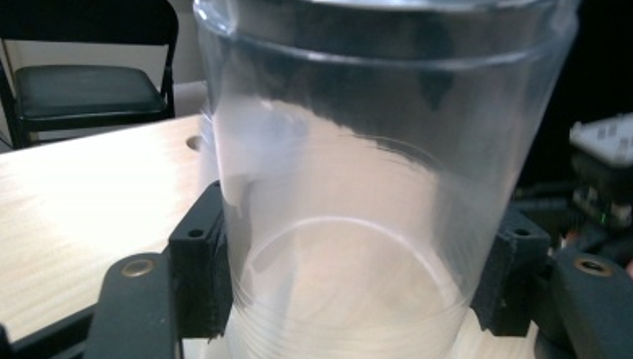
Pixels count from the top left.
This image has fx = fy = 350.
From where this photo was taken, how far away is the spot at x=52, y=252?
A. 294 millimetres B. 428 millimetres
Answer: A
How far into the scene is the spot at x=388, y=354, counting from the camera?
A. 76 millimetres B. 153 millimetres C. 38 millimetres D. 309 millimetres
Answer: A
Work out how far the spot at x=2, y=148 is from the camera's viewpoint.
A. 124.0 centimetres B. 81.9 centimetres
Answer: A
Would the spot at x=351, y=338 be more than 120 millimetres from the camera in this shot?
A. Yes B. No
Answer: B
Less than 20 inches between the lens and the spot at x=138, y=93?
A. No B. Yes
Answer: A
